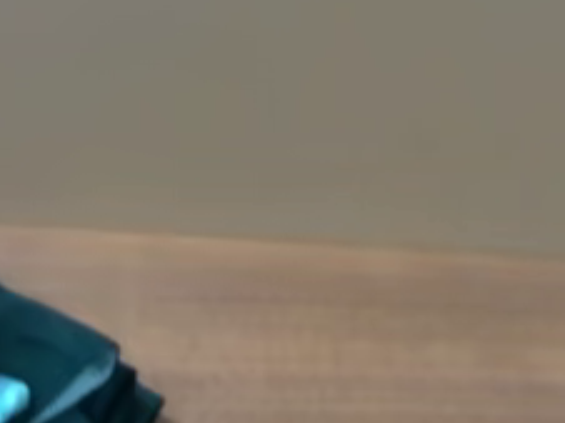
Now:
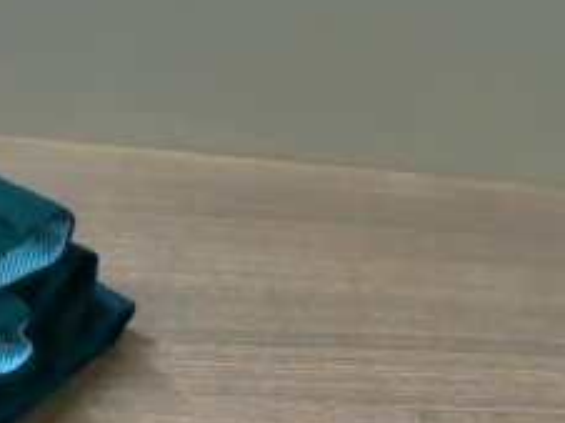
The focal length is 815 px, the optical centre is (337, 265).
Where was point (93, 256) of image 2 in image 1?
[133, 371]
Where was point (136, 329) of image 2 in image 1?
[165, 414]
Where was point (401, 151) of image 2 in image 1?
[380, 232]
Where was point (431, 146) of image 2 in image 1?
[406, 227]
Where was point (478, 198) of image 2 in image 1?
[445, 275]
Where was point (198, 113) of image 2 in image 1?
[208, 206]
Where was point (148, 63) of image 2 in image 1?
[165, 168]
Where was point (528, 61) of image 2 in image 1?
[486, 159]
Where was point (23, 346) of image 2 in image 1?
out of view
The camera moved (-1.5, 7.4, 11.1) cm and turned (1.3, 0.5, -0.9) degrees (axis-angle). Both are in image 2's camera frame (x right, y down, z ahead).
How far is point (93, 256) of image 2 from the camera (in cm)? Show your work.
Same point in image 1: (133, 371)
Lens distortion: small
With the camera's turn undone = (133, 371) rotated by (-1.3, -0.5, 0.9) degrees = (123, 387)
Parallax in y = 387 - 256 = 131 px
Pixels from centre = 387 - 265 = 122 px
Depth = (focal length × move down - pixels from centre × move ahead) / parallax = (815 × 7.4 - 122 × 11.1) / 131 = (6031 - 1354.2) / 131 = 4676.8 / 131 = 35.7 cm
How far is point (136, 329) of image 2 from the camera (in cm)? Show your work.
Same point in image 1: (165, 414)
Lens distortion: small
With the camera's turn undone = (165, 414) rotated by (-1.3, -0.5, 0.9) degrees = (154, 431)
Parallax in y = 431 - 329 = 102 px
Pixels from centre = 431 - 265 = 166 px
Depth = (focal length × move down - pixels from centre × move ahead) / parallax = (815 × 7.4 - 166 × 11.1) / 102 = (6031 - 1842.6) / 102 = 4188.4 / 102 = 41.1 cm
